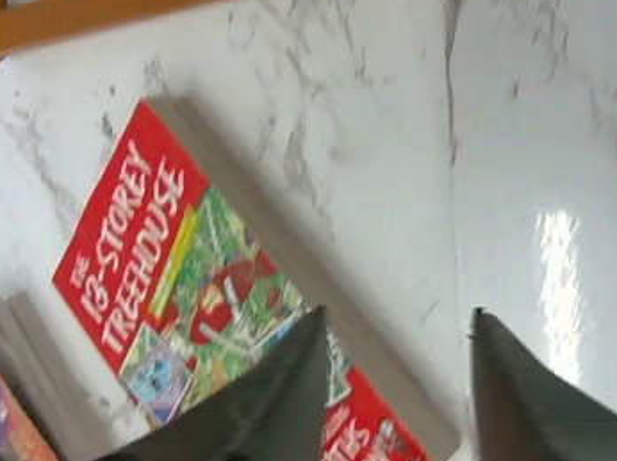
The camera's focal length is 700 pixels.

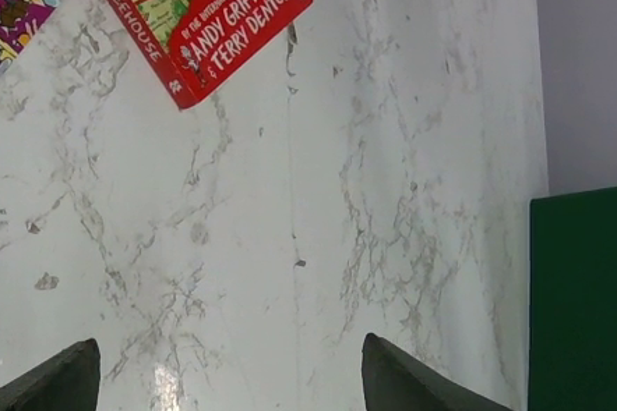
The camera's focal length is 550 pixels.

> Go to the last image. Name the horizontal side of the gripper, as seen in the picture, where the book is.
left
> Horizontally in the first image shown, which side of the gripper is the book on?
left
